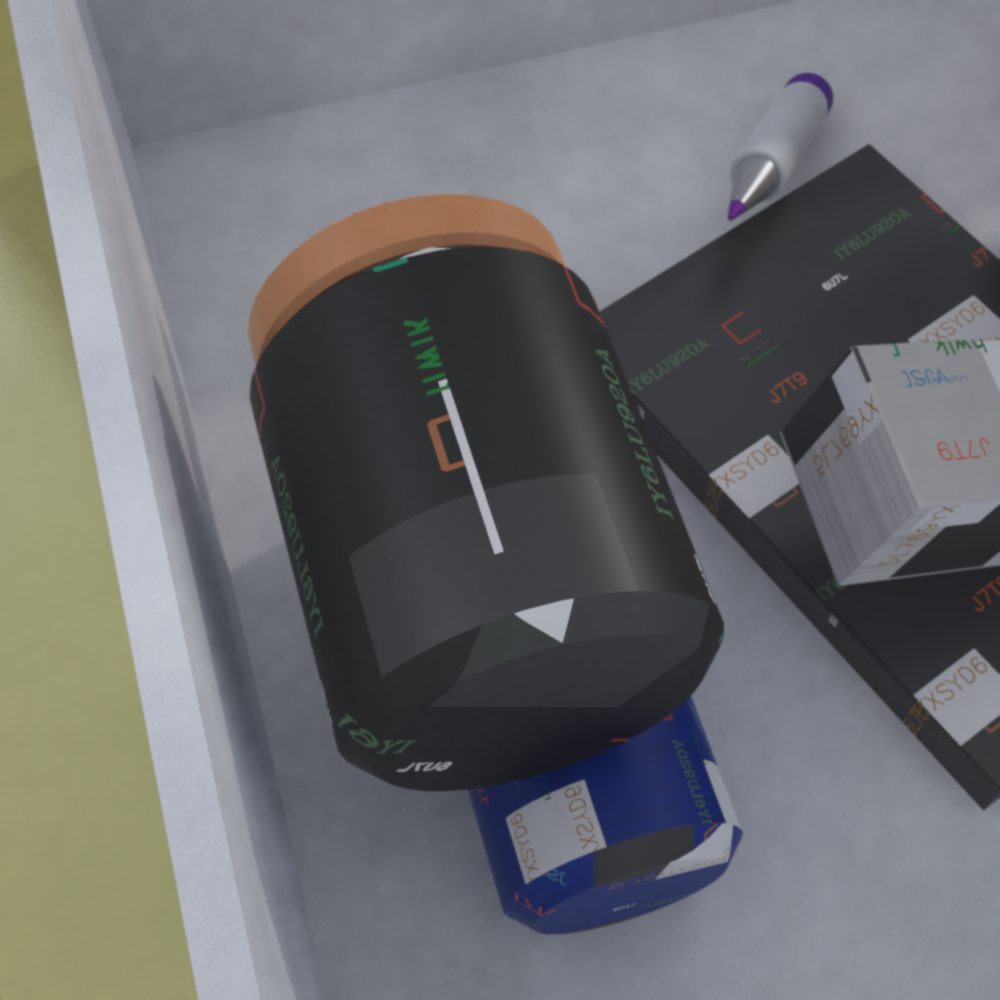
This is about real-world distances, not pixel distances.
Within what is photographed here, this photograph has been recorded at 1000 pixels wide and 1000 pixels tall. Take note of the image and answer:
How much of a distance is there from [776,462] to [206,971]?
0.859 feet

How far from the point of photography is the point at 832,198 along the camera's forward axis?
0.486m

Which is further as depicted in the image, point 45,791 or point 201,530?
point 45,791

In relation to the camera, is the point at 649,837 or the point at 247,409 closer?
the point at 649,837

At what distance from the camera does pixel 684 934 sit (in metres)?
0.389

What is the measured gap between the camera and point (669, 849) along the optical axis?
1.125 ft

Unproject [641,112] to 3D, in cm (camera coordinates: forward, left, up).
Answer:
(52.4, -4.9, 13.5)

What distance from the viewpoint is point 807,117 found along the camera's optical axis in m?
0.490

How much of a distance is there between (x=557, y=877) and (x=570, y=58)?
0.311 meters

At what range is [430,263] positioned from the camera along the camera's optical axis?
31.5cm

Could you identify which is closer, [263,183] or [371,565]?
[371,565]

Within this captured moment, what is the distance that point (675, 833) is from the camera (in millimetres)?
343

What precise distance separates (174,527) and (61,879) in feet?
0.520

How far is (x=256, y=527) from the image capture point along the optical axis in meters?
0.446

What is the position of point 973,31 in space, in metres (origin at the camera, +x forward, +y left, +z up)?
(0.542, -0.170, 0.168)

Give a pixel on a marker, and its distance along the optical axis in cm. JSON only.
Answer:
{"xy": [779, 142], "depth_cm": 47.2}

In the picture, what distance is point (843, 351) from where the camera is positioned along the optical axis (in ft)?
1.501

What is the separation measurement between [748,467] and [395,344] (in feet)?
0.535
